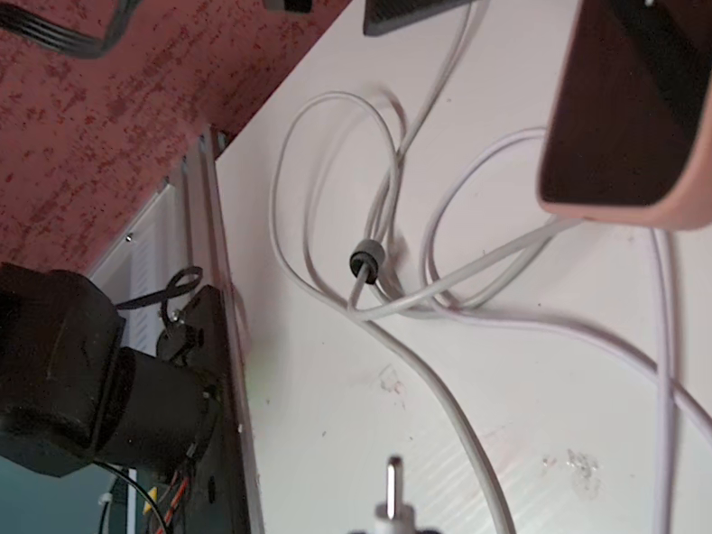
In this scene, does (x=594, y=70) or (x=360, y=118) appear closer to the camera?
(x=594, y=70)

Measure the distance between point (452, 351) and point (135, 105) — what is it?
17.74 inches

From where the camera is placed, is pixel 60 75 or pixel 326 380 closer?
pixel 326 380

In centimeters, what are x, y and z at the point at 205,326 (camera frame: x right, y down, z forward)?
(-10.9, 3.9, 45.5)

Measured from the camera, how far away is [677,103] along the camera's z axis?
0.11 meters

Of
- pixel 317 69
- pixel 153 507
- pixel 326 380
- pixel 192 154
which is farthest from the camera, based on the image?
pixel 192 154

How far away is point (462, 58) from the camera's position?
1.244ft

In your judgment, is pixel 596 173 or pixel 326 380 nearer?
pixel 596 173

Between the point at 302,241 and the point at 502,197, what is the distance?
0.539ft

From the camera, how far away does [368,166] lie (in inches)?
15.98

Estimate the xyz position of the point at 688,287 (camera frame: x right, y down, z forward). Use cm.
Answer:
(12.6, 0.7, 22.5)

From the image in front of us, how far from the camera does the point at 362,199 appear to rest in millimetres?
397

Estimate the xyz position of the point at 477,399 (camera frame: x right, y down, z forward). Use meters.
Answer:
(0.056, 0.054, 0.275)

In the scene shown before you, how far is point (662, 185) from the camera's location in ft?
0.36

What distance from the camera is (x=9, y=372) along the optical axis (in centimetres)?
31.4

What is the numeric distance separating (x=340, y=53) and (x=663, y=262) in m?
0.34

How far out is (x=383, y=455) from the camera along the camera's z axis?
30.3 cm

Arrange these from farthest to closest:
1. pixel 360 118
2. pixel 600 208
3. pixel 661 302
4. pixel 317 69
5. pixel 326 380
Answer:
pixel 317 69
pixel 360 118
pixel 326 380
pixel 661 302
pixel 600 208

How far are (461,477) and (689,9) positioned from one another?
20.2 centimetres

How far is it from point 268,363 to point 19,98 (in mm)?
377

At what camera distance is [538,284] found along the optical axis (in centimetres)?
27.5

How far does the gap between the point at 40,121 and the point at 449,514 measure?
53.2 centimetres

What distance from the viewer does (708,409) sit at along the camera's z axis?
205 millimetres
